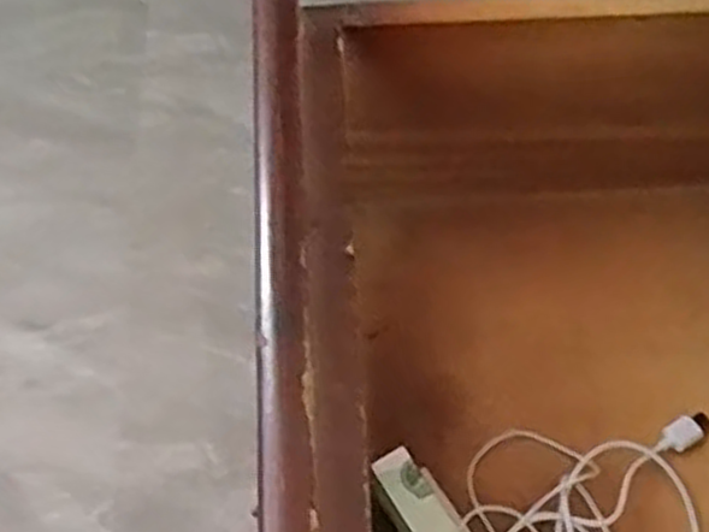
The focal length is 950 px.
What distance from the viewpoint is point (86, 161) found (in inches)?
45.36

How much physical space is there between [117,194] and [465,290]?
2.550 feet

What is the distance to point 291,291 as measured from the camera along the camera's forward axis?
27.9cm

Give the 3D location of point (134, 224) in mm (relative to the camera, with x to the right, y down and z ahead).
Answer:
(-251, -43, 1098)

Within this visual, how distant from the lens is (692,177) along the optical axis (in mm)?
436

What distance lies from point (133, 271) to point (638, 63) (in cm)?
76.5

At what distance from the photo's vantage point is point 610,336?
407 millimetres

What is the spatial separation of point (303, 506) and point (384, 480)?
0.285 feet

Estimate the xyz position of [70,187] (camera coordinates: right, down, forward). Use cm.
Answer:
(-33.0, -8.7, 112.3)

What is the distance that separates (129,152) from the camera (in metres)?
1.166

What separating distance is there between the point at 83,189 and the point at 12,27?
0.879ft

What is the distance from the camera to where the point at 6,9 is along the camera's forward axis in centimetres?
124.1

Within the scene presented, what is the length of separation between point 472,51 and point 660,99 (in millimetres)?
86

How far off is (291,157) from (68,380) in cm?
73.1

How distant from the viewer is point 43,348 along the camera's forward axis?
98.4 centimetres

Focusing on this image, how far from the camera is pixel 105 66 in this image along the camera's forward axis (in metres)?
1.226

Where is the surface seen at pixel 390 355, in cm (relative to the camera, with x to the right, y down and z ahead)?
(1.5, 3.9, 40.0)

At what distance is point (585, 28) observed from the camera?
0.361 m
